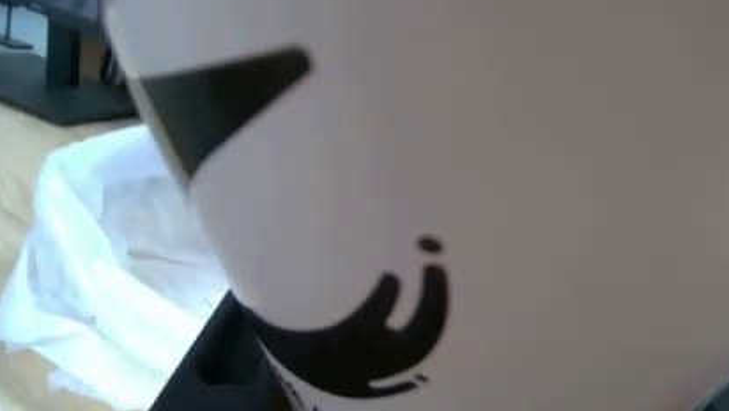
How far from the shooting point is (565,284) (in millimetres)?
49

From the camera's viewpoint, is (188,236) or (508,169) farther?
(188,236)

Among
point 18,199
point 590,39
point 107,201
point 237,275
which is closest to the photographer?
point 590,39

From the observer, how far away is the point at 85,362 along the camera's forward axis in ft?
1.125

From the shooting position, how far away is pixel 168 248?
52.4cm

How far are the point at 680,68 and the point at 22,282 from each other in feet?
1.340

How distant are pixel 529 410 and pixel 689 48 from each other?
0.039m

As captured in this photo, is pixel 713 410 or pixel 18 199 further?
pixel 18 199

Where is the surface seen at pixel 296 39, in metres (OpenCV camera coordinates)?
(-0.005, -0.012, 0.043)

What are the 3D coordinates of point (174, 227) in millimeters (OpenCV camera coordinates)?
(-168, 20, 534)

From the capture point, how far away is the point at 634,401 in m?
0.058

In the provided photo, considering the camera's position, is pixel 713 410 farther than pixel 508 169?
Yes

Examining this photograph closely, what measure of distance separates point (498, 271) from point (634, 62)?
0.020 meters

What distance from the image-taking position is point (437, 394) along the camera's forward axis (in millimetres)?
60

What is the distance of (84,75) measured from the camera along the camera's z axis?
905mm

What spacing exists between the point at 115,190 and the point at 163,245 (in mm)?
73

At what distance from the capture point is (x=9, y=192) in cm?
56.5

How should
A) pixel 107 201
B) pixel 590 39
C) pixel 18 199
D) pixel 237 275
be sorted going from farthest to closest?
pixel 18 199 → pixel 107 201 → pixel 237 275 → pixel 590 39

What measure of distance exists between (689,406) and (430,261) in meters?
0.039

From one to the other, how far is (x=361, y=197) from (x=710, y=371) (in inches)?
1.64

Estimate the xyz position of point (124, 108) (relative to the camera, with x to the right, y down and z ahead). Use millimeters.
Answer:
(-318, -129, 815)

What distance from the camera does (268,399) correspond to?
0.079m

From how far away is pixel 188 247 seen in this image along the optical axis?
538 mm
